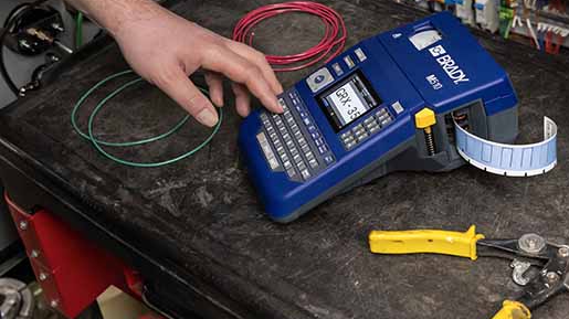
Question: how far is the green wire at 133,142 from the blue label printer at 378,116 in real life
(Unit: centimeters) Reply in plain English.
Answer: 28 cm or so.

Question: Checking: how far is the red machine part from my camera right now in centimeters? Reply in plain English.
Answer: Estimated at 146 cm.

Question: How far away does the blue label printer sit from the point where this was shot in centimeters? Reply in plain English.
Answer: Looks like 126 cm.

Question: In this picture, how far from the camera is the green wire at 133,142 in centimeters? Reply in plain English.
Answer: Estimated at 138 cm.

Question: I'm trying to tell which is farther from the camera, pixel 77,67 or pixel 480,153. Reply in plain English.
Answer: Pixel 77,67 is the farther one.

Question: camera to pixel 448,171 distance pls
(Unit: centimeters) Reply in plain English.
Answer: That's 131 cm.

